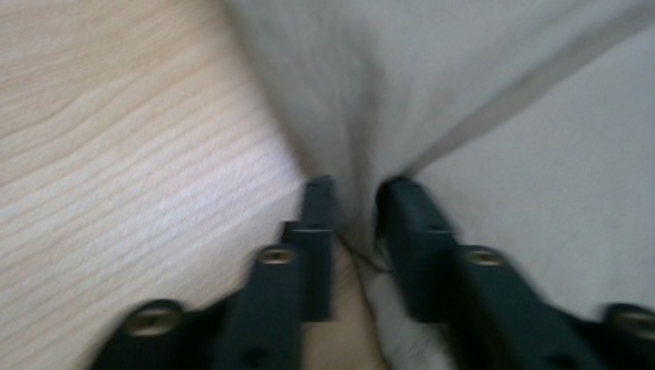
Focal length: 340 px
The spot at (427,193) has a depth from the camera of 9cm.
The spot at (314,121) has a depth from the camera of 11cm.
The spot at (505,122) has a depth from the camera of 12cm.
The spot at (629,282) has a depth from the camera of 10cm.
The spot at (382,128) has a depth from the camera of 11cm.
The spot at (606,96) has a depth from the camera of 13cm.
